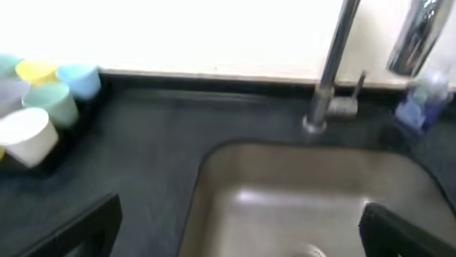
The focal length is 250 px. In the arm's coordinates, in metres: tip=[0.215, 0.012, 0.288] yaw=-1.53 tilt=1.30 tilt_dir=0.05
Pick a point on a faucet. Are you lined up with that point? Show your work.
Faucet: pixel (326, 106)
Going straight down, the gripper lands: below the picture
Offset right in the picture: about 0.158 m
Offset up in the picture: about 0.328 m
Picture right, in the arm's axes = (cos(yaw), sin(yaw)) = (cos(-1.53), sin(-1.53)) = (0.041, -0.999)
Picture up, in the arm's axes = (-sin(yaw), cos(yaw)) = (0.999, 0.041)
Move = offset right * picture right + offset up * picture up = 0.158 * (0.041, -0.999) + 0.328 * (0.999, 0.041) = (0.334, -0.144) m
New position = tip + move = (0.215, 0.012) + (0.334, -0.144) = (0.549, -0.132) m
Length of the move = sqrt(0.334^2 + (-0.144)^2) = 0.364 m
Lined up (within 0.02 m)? 0.364 >= 0.02, so no
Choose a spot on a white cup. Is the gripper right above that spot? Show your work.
White cup: pixel (29, 136)
Going straight down, the gripper lands: below the picture
Offset right in the picture: about -0.342 m
Offset up in the picture: about 0.211 m
Picture right, in the arm's axes = (cos(yaw), sin(yaw)) = (cos(-1.53), sin(-1.53)) = (0.041, -0.999)
Picture up, in the arm's axes = (-sin(yaw), cos(yaw)) = (0.999, 0.041)
Move = offset right * picture right + offset up * picture up = -0.342 * (0.041, -0.999) + 0.211 * (0.999, 0.041) = (0.197, 0.350) m
New position = tip + move = (0.215, 0.012) + (0.197, 0.350) = (0.412, 0.362) m
Length of the move = sqrt(0.197^2 + 0.350^2) = 0.402 m
Lined up (within 0.02 m)? 0.402 >= 0.02, so no
